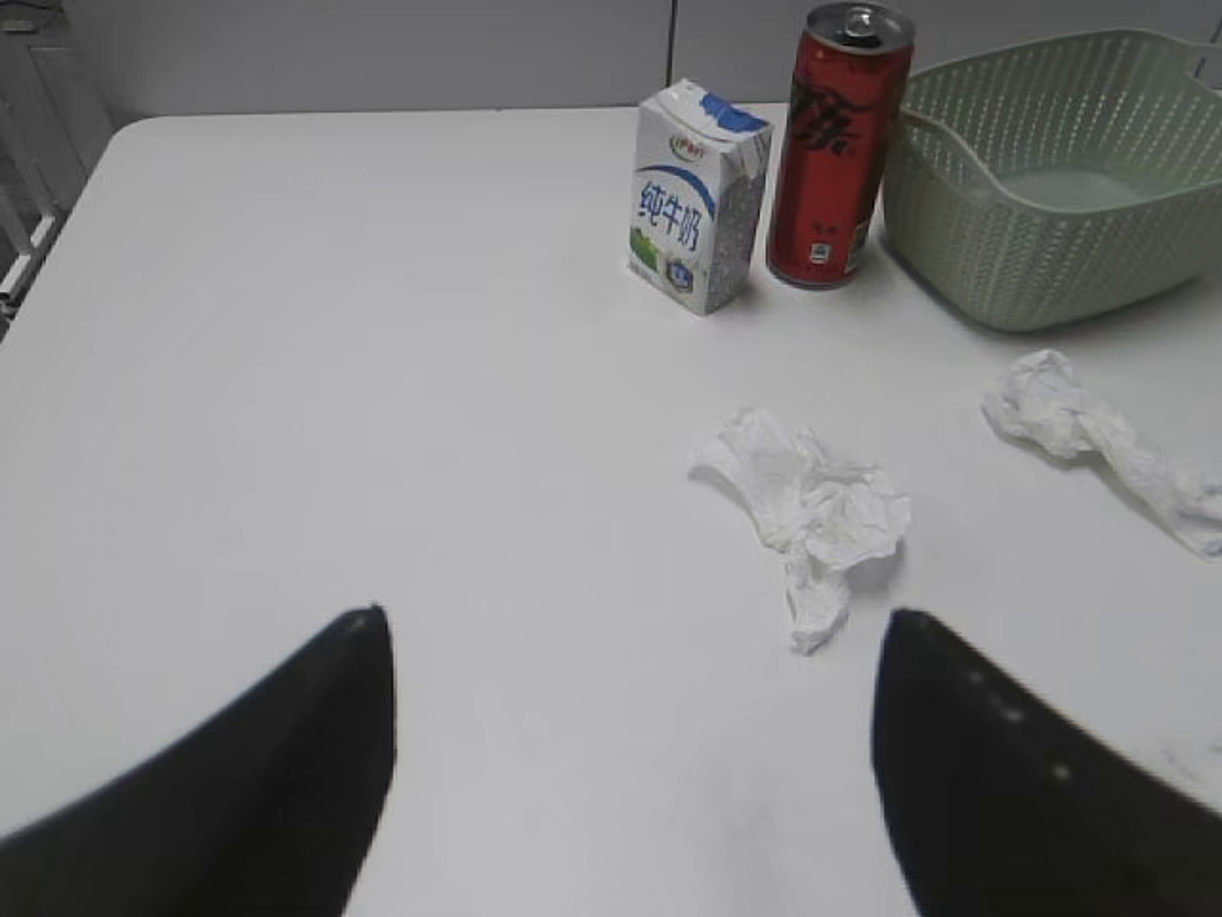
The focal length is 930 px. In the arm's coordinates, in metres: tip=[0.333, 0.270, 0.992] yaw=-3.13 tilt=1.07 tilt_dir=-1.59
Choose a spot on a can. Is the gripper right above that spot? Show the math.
Can: pixel (854, 48)
Going straight down, the gripper lands: below the picture
Gap right in the picture ~ 0.115 m
Gap up in the picture ~ 0.385 m
Picture right, in the arm's axes = (cos(yaw), sin(yaw)) = (cos(-3.13), sin(-3.13)) = (-1.000, -0.012)
Picture up, in the arm's axes = (-sin(yaw), cos(yaw)) = (0.012, -1.000)
Move = gap right * picture right + gap up * picture up = 0.115 * (-1.000, -0.012) + 0.385 * (0.012, -1.000) = (-0.110, -0.386) m
New position = tip + move = (0.333, 0.270) + (-0.110, -0.386) = (0.223, -0.116) m
Length of the move = sqrt((-0.110)**2 + (-0.386)**2) = 0.401 m
Lined up (within 0.02 m)? 0.401 >= 0.02, so no
